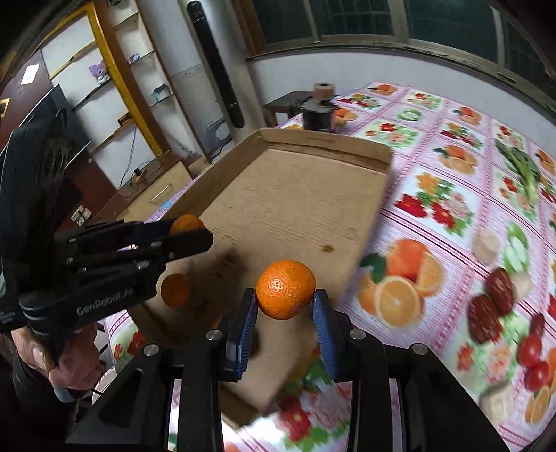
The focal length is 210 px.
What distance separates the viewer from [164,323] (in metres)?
0.18

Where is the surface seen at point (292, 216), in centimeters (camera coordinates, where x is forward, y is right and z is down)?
(22.5, 1.0, -2.4)

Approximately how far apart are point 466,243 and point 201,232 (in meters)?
0.25

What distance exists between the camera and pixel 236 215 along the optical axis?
0.802 feet

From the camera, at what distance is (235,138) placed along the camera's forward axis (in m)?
1.89

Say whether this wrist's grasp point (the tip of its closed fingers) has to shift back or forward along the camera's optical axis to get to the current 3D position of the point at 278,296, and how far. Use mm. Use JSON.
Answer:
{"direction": "back", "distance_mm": 21}

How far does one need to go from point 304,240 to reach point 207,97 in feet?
7.02

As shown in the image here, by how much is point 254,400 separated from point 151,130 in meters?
2.02

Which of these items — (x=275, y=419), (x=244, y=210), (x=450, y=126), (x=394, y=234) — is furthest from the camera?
(x=450, y=126)

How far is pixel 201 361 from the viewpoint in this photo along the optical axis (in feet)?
0.21

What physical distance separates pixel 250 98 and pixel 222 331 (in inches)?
79.35

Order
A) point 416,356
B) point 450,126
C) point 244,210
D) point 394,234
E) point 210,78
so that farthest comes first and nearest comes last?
1. point 210,78
2. point 450,126
3. point 244,210
4. point 394,234
5. point 416,356

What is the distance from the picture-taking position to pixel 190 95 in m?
1.53

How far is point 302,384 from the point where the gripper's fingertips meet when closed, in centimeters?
7.3

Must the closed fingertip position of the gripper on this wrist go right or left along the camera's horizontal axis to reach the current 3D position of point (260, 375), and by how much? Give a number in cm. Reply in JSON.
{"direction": "left", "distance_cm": 1.9}

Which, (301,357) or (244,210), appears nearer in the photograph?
(301,357)

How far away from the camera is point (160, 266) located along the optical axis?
4.29 inches

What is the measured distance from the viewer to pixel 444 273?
0.15 m

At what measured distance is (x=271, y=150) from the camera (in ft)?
1.05

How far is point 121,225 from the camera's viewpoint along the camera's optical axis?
0.452 ft

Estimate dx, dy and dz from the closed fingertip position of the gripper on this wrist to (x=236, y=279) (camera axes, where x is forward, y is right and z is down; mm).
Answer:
(64, -45, 1)

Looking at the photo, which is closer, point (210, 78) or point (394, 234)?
point (394, 234)

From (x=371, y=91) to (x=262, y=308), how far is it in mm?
592

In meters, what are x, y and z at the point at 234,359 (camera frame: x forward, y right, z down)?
(0.070, -0.019, 0.045)

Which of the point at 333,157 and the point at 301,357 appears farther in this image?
the point at 333,157

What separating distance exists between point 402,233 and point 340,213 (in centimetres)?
6.8

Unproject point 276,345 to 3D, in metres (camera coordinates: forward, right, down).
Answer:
(0.152, -0.006, 0.083)
